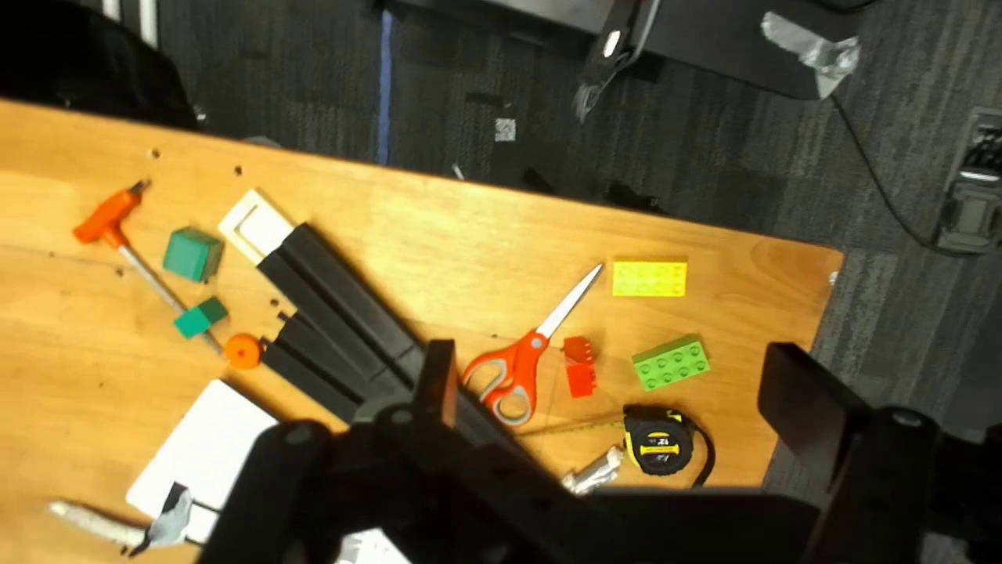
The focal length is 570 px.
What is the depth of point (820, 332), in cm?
146.9
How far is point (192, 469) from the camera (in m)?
0.61
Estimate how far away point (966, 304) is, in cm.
141.4
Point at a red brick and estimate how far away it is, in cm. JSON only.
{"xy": [578, 366], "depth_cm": 52.6}
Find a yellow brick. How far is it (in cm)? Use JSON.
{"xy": [649, 279], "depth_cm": 51.5}
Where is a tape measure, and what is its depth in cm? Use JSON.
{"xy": [660, 440], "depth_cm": 53.8}
